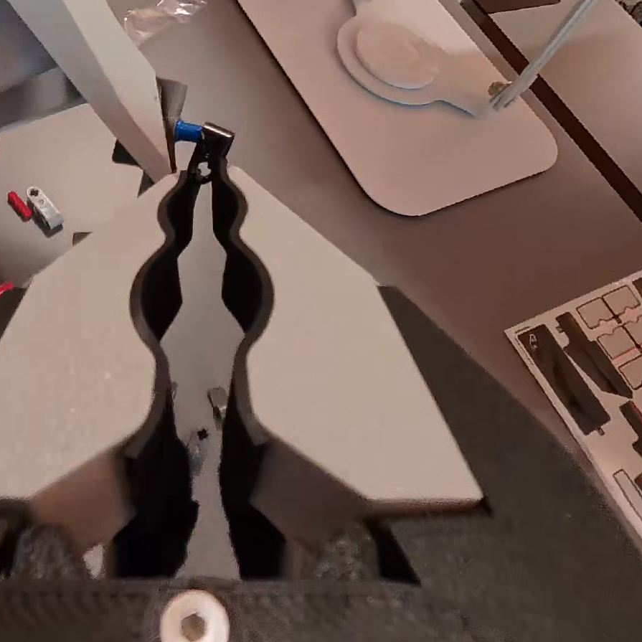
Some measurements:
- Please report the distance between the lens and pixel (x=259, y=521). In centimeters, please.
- 25.8 cm.
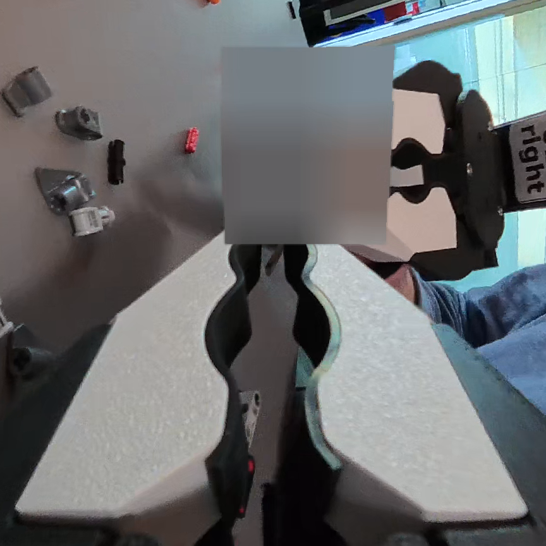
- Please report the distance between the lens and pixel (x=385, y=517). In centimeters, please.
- 6.5 cm.
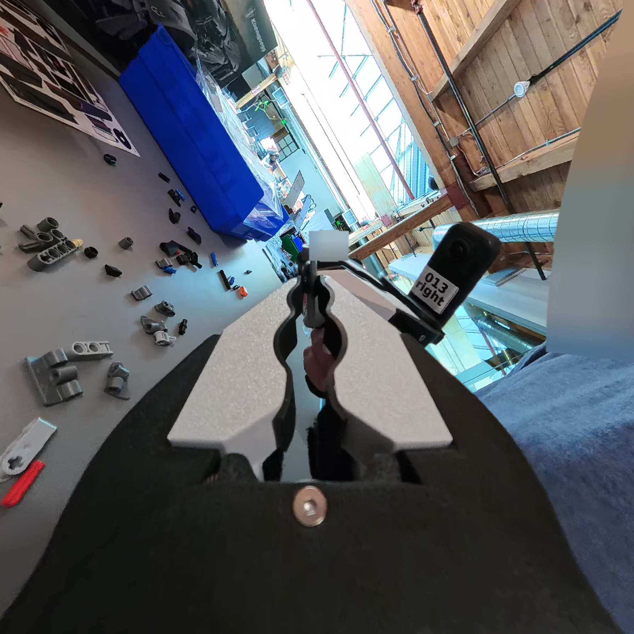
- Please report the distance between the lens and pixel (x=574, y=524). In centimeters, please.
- 16.8 cm.
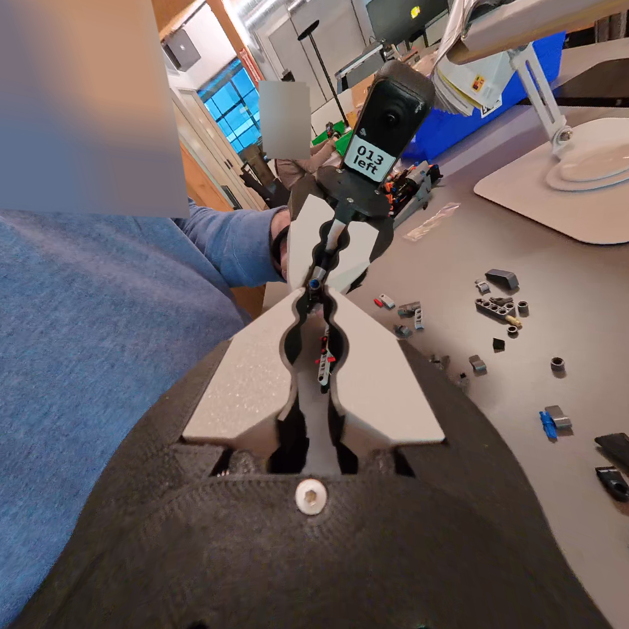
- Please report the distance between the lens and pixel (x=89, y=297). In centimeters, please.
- 19.7 cm.
